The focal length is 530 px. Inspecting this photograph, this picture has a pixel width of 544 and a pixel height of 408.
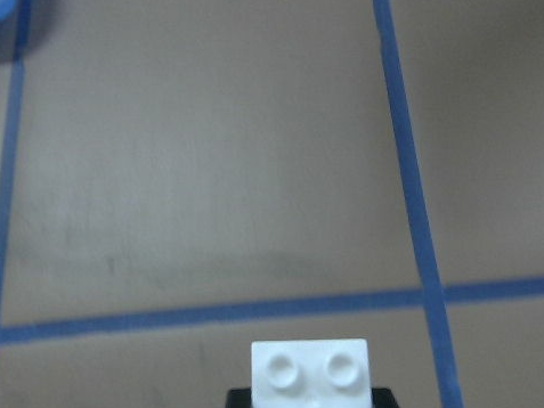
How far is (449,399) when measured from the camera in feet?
0.80

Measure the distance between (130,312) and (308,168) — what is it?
0.13 m

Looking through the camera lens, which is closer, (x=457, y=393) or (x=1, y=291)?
(x=457, y=393)

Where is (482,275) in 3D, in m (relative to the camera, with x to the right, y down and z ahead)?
(0.105, 0.036, 0.264)

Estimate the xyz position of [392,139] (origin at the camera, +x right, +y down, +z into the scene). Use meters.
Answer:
(0.067, -0.036, 0.299)

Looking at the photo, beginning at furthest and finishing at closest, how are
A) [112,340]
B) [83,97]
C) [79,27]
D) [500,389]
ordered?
[79,27]
[83,97]
[112,340]
[500,389]

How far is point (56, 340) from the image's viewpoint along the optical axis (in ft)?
0.93

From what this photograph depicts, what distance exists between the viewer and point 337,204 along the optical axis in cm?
28.9

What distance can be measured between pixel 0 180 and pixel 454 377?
11.11 inches

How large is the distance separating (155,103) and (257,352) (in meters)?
0.23

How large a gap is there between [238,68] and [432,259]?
164 mm

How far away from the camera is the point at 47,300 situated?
0.959 feet

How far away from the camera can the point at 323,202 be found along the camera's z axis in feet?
0.95

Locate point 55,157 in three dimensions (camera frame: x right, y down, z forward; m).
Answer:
(-0.133, -0.028, 0.327)

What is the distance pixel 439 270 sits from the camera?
268 mm

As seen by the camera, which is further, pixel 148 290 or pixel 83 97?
pixel 83 97

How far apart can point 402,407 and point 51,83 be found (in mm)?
288

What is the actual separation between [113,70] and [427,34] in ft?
0.64

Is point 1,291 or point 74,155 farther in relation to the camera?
point 74,155

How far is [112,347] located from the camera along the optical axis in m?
0.28

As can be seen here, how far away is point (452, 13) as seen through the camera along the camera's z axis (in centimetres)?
32.4

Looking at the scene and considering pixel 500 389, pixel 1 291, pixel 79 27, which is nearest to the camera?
pixel 500 389

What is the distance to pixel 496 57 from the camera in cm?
30.8
